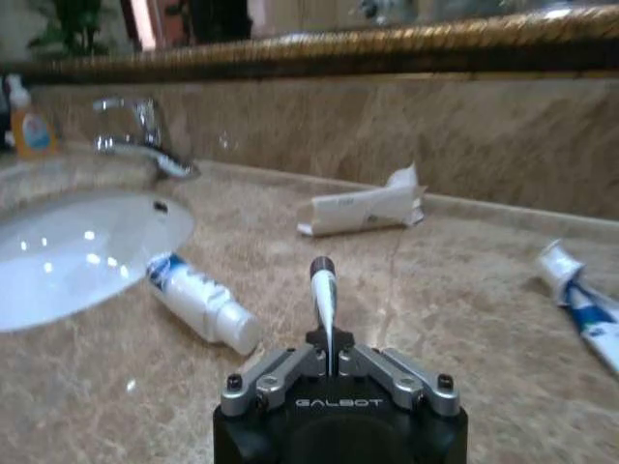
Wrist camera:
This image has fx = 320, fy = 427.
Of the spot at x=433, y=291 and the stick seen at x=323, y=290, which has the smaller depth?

the stick seen at x=323, y=290

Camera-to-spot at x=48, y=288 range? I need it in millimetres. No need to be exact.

about 439 mm

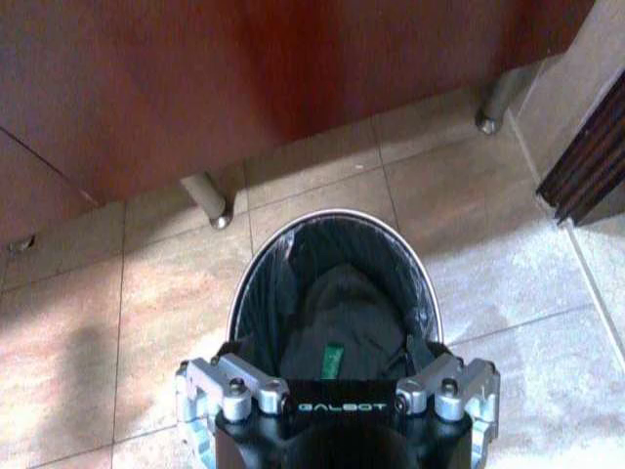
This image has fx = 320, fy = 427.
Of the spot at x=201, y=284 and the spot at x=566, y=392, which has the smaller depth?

the spot at x=566, y=392

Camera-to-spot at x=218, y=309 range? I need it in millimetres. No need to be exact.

about 697 mm

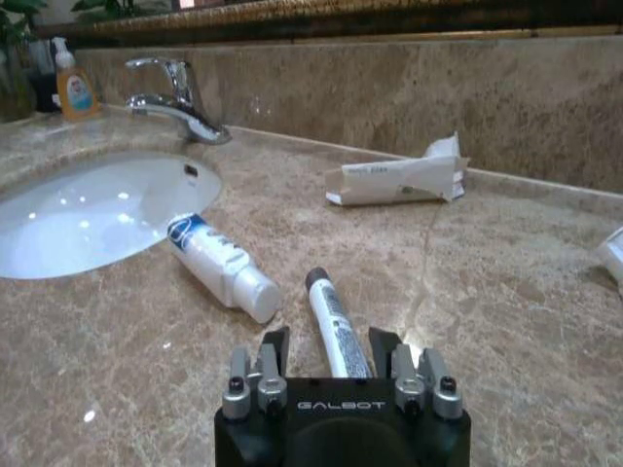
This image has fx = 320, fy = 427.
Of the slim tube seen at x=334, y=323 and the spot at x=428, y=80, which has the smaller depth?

the slim tube seen at x=334, y=323

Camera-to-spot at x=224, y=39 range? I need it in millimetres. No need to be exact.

about 612 mm

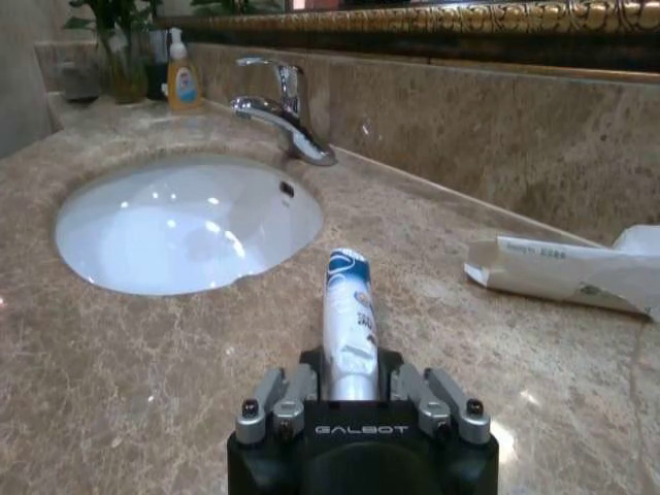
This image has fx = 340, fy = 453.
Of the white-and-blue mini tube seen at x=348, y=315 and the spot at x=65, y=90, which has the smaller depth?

the white-and-blue mini tube seen at x=348, y=315

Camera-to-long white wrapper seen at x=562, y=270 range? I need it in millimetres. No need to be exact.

about 265 mm

